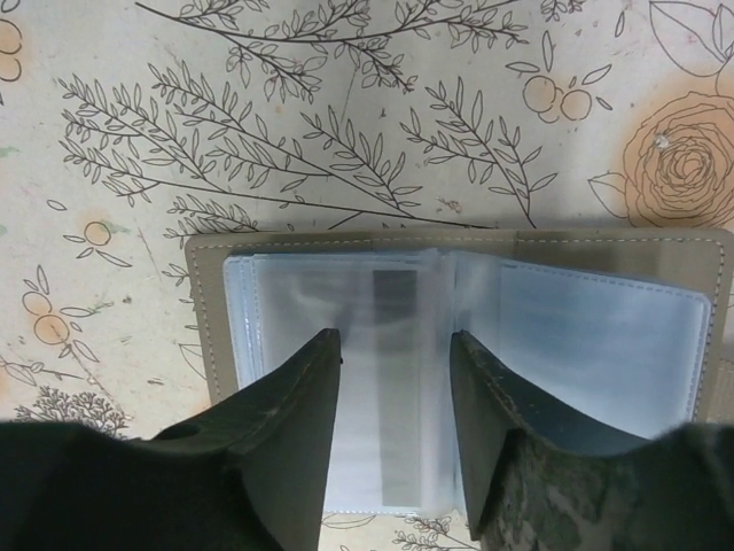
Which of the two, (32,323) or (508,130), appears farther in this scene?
(32,323)

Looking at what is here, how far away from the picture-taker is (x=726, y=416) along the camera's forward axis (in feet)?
0.50

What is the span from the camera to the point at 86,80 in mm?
146

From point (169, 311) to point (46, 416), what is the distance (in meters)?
0.07

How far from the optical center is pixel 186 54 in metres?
0.14

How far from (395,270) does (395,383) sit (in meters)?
0.04

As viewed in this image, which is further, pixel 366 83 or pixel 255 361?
pixel 255 361

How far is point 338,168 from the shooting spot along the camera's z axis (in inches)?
5.74

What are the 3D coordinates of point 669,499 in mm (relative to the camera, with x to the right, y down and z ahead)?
(21, 16, 33)

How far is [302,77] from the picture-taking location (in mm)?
139

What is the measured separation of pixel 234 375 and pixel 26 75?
10.9cm

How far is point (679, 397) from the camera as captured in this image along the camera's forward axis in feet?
0.44

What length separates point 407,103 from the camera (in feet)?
0.45

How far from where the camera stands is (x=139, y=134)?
150mm

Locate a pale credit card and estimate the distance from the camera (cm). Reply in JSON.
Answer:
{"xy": [392, 301], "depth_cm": 15.0}

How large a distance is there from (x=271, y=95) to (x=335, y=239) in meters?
0.04

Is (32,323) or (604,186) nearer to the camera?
(604,186)

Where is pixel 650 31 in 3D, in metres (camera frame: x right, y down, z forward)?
(0.074, -0.063, 0.124)
